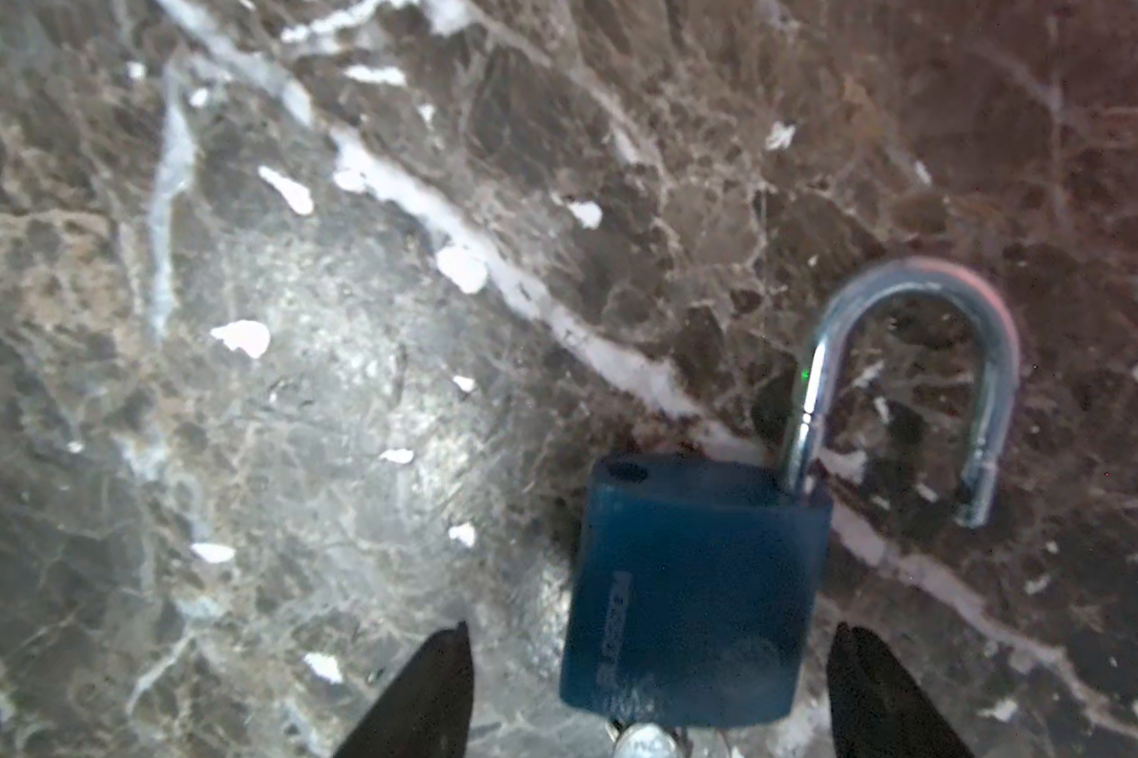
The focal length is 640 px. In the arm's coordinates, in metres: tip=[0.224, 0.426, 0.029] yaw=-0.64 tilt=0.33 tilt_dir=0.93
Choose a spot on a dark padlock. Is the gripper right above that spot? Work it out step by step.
Dark padlock: at (700, 553)
Where the gripper would land: (638, 665)
Offset right in the image ≈ 0.009 m
Offset up in the image ≈ 0.017 m
Image right, in the arm's axes = (cos(yaw), sin(yaw)) = (cos(-0.64), sin(-0.64)) = (0.802, -0.597)
Image up, in the arm's axes = (-sin(yaw), cos(yaw)) = (0.597, 0.802)
Move = offset right * image right + offset up * image up = 0.009 * (0.802, -0.597) + 0.017 * (0.597, 0.802) = (0.017, 0.008) m
Goal = tip + move = (0.224, 0.426) + (0.017, 0.008) = (0.241, 0.434) m
Distance to move = sqrt(0.017^2 + 0.008^2) = 0.019 m
Lined up (within 0.02 m)? 0.019 < 0.02, so yes
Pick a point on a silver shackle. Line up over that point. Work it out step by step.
Silver shackle: at (917, 275)
Where the gripper would land: (638, 665)
Offset right in the image ≈ 0.044 m
Offset up in the image ≈ 0.053 m
Image right, in the arm's axes = (cos(yaw), sin(yaw)) = (cos(-0.64), sin(-0.64)) = (0.802, -0.597)
Image up, in the arm's axes = (-sin(yaw), cos(yaw)) = (0.597, 0.802)
Move = offset right * image right + offset up * image up = 0.044 * (0.802, -0.597) + 0.053 * (0.597, 0.802) = (0.067, 0.016) m
Goal = tip + move = (0.224, 0.426) + (0.067, 0.016) = (0.291, 0.442) m
Distance to move = sqrt(0.067^2 + 0.016^2) = 0.069 m
Lined up before moving (within 0.02 m)? 0.069 >= 0.02, so no
